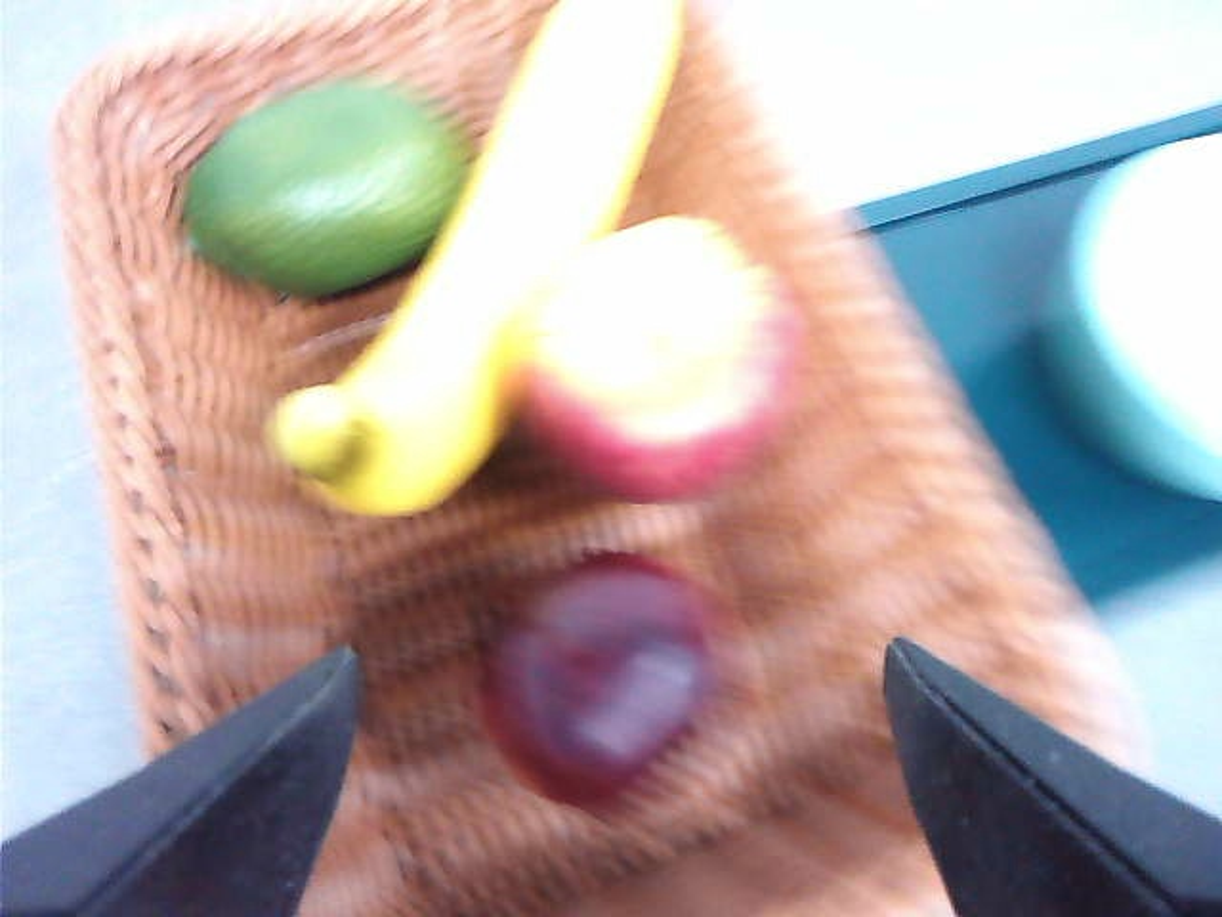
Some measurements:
Before I do anything, I need to know how wide the plum near (600,673) is. Tell me briefly.
=> About 5.5 cm.
Can you estimate how far the plum near (600,673) is from the red apple near (659,363)? Answer in a sentence.
=> It's about 7.3 cm.
